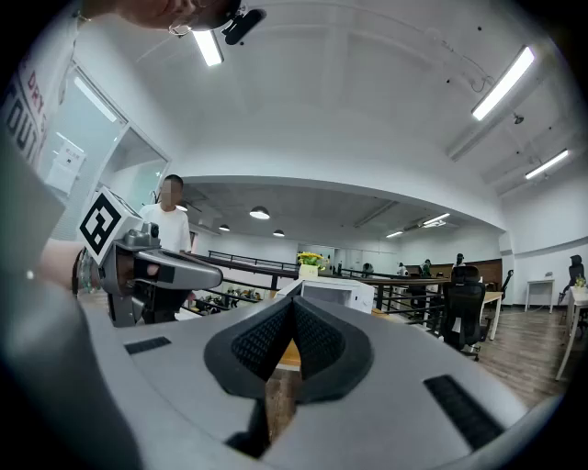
- please estimate depth for the microwave at (332, 293)
1) 0.4 metres 2) 0.6 metres 3) 0.9 metres
- 3)
- please estimate depth for the spot at pixel (237, 126)
1) 0.9 metres 2) 1.8 metres
- 2)
- please estimate depth for the spot at pixel (363, 143)
1) 1.8 metres 2) 1.1 metres
- 1)
- please estimate depth for the spot at pixel (208, 150)
1) 0.4 metres 2) 0.9 metres 3) 1.9 metres
- 3)
- please estimate depth for the spot at pixel (413, 186)
1) 1.6 metres 2) 1.1 metres
- 1)
- please estimate depth for the spot at pixel (389, 143)
1) 1.8 metres 2) 1.3 metres
- 1)
- Is the spot at pixel (332, 347) at less than 0.03 metres from the camera?
1) No 2) Yes
- 1)
